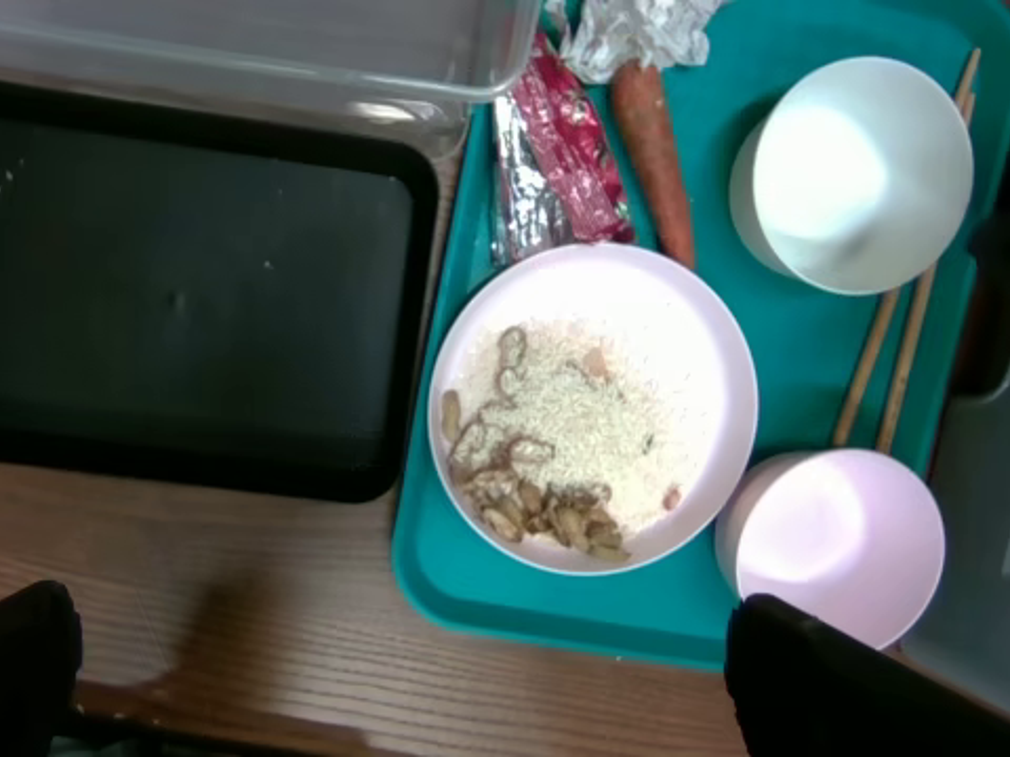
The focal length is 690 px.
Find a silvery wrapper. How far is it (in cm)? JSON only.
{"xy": [630, 30], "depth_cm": 34.8}
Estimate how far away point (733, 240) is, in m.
0.394
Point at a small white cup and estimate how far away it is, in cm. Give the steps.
Location: (855, 160)
Opposite edges: (771, 266), (945, 92)
Size in pixels = √((945 − 771)² + (266 − 92)²) = 246 px
Real size ≈ 12.2 cm
Depth = focal length × real size ÷ size in pixels = 690 × 12.2 ÷ 246 = 34.2 cm
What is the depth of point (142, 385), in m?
0.382
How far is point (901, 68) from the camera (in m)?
0.342
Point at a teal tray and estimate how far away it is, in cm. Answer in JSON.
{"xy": [649, 612], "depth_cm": 41.6}
